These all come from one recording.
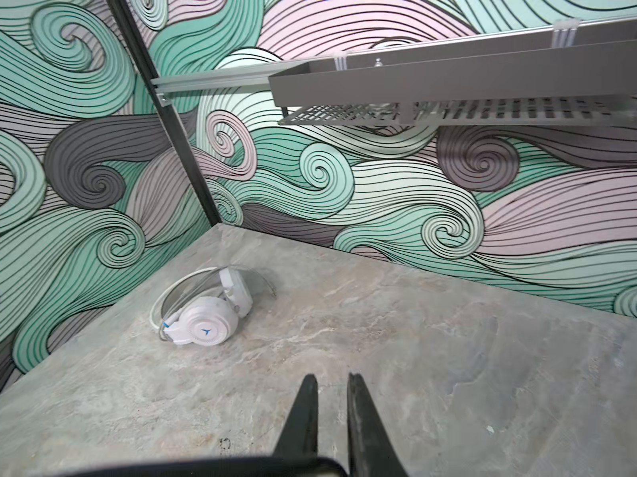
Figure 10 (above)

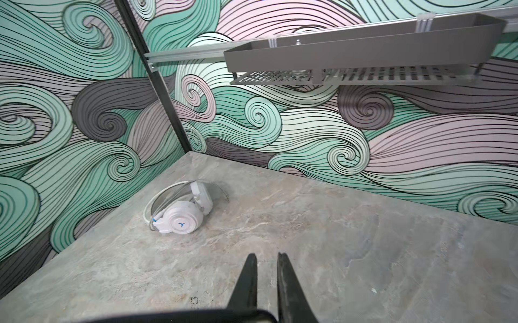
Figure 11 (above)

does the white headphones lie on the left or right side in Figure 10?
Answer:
left
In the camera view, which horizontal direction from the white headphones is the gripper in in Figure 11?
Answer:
right
